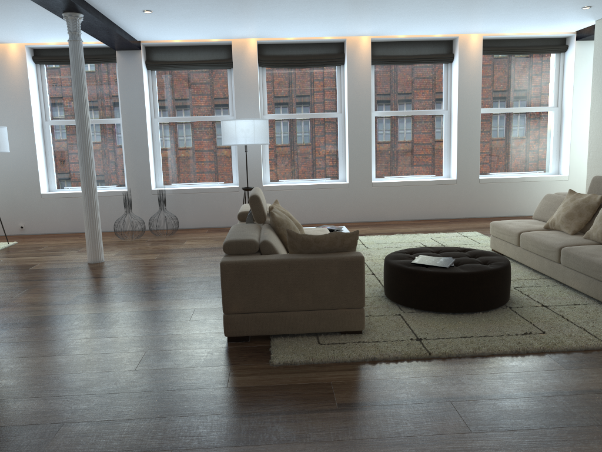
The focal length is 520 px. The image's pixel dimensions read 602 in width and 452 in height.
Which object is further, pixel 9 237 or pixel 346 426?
pixel 9 237

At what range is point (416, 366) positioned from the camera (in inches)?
126

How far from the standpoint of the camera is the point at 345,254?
12.0 ft

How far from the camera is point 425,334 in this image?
144 inches

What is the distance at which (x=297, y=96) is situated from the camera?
8871 millimetres

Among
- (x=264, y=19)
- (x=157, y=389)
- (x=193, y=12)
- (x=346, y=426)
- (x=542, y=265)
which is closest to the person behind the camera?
(x=346, y=426)

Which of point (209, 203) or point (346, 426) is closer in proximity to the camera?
point (346, 426)

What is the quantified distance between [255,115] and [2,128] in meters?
3.70

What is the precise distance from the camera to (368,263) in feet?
19.1

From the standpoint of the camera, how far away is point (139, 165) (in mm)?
8545

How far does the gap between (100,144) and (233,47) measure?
2.76m

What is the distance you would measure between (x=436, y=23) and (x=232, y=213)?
4.29 metres

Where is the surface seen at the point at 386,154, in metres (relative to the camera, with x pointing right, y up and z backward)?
(1.49, 1.24, -9.07)

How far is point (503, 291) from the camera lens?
4145 mm

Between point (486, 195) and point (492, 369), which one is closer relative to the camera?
point (492, 369)

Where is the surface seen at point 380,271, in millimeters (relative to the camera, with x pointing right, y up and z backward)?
(836, -472, -5471)

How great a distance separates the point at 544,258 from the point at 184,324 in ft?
11.2

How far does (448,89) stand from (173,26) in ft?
15.3

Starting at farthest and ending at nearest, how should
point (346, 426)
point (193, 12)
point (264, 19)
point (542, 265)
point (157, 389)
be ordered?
point (264, 19) → point (193, 12) → point (542, 265) → point (157, 389) → point (346, 426)

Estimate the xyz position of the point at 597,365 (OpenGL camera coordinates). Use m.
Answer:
(1.78, -0.84, -3.13)

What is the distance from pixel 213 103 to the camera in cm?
881

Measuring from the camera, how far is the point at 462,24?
7583mm

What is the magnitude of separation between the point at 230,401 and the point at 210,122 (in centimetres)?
667
